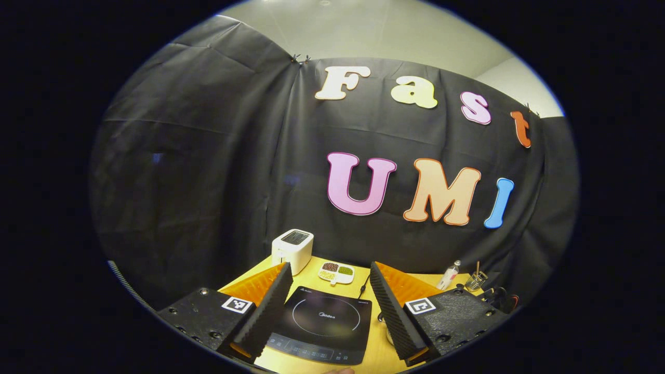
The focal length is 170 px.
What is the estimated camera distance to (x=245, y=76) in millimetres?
477

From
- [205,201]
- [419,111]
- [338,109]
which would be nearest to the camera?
[205,201]

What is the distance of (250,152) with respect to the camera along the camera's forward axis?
67.6cm

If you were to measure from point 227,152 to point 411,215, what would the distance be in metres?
0.816

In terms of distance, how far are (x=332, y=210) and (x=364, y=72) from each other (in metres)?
0.832

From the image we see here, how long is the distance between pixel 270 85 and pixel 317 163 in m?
0.533

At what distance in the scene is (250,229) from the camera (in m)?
0.760

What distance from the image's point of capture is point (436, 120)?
580 mm

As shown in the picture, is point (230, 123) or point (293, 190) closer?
point (230, 123)

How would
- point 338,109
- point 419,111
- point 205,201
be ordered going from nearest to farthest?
1. point 205,201
2. point 419,111
3. point 338,109

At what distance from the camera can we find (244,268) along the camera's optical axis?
717mm

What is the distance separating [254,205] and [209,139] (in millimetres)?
445

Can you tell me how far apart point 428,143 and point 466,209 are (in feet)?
1.264

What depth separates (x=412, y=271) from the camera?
0.688 metres

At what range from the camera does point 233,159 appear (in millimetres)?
588

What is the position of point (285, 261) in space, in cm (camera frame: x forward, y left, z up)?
(55.7, 18.1, -31.0)

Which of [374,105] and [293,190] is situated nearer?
[374,105]

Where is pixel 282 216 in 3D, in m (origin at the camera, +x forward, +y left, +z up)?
(0.839, 0.270, -0.164)

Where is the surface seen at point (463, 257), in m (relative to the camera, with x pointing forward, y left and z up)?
(0.588, -0.673, -0.404)

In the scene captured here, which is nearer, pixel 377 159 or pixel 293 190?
pixel 377 159

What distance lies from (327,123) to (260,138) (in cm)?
33.3

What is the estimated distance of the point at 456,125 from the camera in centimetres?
54.5

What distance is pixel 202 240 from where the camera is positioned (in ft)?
1.551
